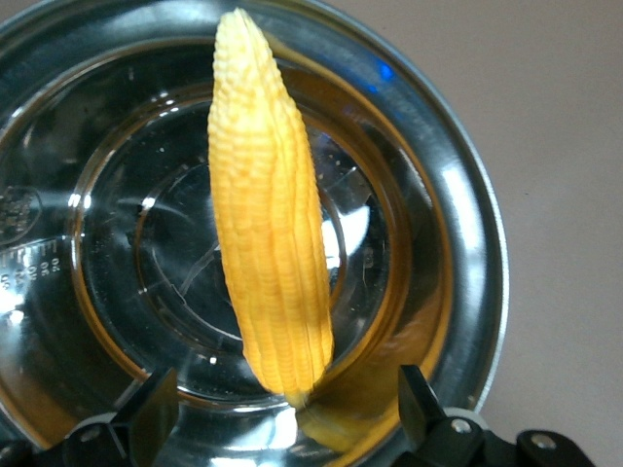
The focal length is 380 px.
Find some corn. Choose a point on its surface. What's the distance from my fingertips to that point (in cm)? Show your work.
Where the fingertips would meet: at (289, 372), depth ≈ 16.4 cm
Corn: at (263, 179), depth ≈ 14.5 cm
Forward = object depth − fingertip depth = 14.5 − 16.4 = -1.9 cm
Right of the fingertips ≈ -0.9 cm
Down from the fingertips ≈ -8.1 cm
Distance = √(forward² + right² + down²) = √((-1.9)² + (-0.9)² + (-8.1)²) = 8.4 cm
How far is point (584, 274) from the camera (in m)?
0.287
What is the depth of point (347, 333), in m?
0.276
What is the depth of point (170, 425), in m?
0.143
